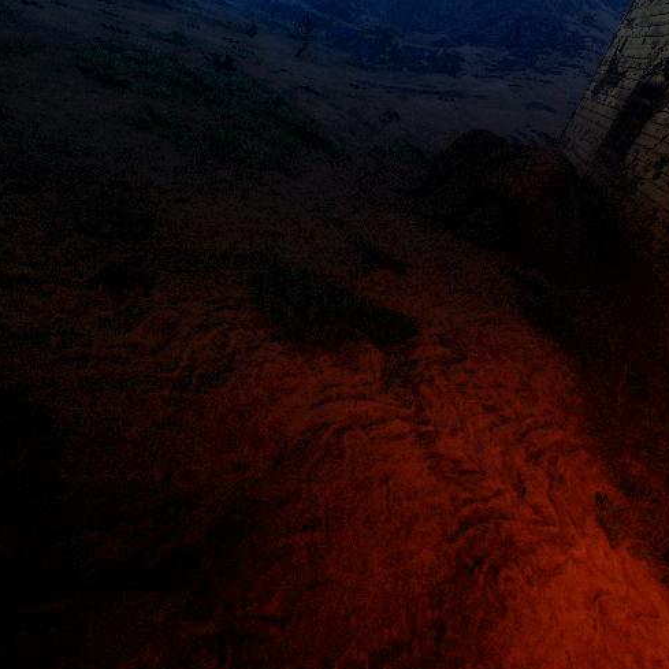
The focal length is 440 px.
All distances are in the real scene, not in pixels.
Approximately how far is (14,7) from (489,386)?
14.8m

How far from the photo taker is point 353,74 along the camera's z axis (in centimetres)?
2116

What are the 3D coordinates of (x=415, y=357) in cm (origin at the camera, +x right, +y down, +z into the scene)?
(85, 23, 451)

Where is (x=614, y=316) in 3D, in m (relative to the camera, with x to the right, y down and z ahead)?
(4.37, -0.29, 6.47)

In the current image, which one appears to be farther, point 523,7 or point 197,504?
point 523,7

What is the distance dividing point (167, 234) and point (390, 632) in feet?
14.3

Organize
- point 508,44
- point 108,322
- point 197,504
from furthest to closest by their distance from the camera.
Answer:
point 508,44
point 108,322
point 197,504

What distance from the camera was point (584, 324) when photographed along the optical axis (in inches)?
242

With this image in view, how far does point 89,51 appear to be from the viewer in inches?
388

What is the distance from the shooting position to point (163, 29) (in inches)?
613

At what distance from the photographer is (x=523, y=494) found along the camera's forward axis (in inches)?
137

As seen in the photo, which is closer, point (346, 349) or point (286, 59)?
point (346, 349)

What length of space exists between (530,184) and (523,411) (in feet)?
15.4

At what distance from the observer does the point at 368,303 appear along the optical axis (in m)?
5.06

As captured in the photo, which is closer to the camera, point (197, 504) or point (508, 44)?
point (197, 504)

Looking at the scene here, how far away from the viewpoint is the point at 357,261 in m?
5.83

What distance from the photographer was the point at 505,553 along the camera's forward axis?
3049 mm

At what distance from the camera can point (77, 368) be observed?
10.9 feet

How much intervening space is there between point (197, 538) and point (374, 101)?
56.2 feet

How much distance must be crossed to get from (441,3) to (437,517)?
136 ft

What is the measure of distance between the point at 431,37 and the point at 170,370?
3469 centimetres

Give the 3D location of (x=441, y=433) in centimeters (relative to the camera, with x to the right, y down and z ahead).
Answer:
(93, 83, 376)

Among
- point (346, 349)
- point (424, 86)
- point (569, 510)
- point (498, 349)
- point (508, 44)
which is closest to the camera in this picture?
point (569, 510)
